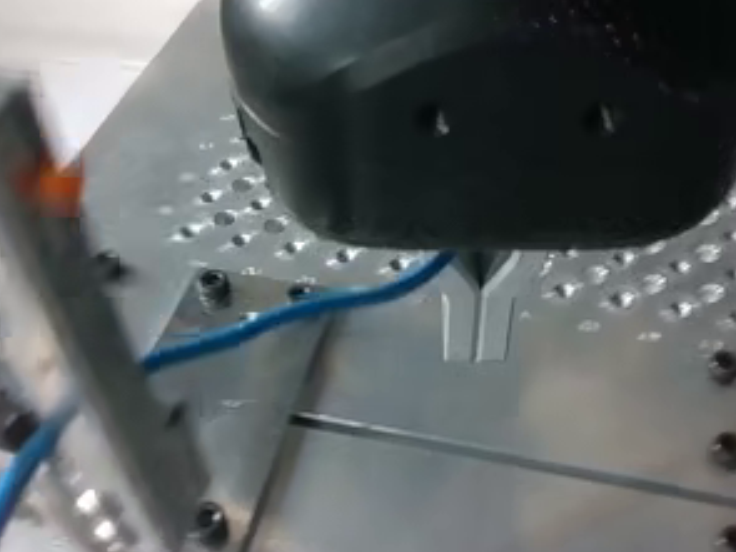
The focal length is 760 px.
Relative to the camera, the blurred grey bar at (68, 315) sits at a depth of seven centimetres.
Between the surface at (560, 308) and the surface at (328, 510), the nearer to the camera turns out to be the surface at (328, 510).
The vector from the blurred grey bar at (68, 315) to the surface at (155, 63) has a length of thirty-three centimetres.
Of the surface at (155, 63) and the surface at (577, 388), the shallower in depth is the surface at (577, 388).
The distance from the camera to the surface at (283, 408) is twenty-three centimetres.
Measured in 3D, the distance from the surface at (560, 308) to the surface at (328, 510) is eleven centimetres.
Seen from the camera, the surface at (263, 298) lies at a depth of twenty-six centimetres.
